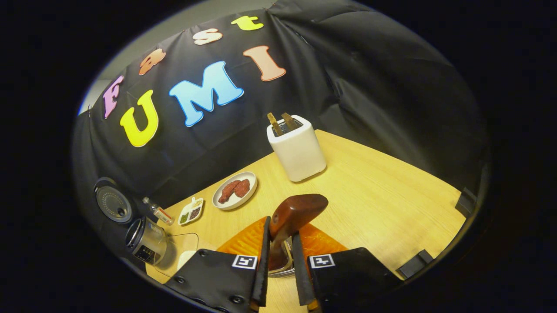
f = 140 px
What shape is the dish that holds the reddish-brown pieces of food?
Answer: Round
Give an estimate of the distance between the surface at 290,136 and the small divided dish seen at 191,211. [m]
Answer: Somewhere around 0.57 meters.
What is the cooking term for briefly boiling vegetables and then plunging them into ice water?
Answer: Blanching
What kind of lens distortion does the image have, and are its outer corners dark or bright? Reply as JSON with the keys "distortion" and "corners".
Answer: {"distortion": "fisheye", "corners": "dark"}
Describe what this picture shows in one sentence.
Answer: A fisheye view shows a gripper holding a brown handle over a light wooden table with a white knife block, small dishes and other items, in front of a black cloth with colorful letters.
